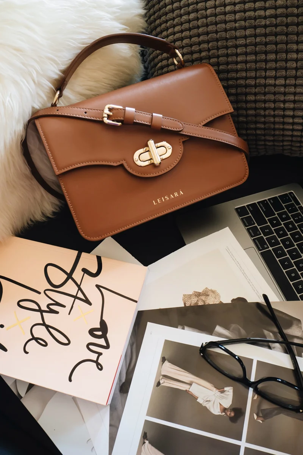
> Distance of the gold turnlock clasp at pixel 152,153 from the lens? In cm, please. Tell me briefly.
Close to 59.2 cm.
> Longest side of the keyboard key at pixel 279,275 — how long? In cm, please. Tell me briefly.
Looks like 7.9 cm.
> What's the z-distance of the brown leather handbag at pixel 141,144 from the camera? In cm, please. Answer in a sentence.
The brown leather handbag at pixel 141,144 sits about 59.9 cm away.
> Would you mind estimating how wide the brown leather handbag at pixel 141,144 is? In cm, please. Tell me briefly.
24.4 cm or so.
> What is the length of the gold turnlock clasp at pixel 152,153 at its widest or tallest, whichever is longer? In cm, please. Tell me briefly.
Estimated 5.2 cm.
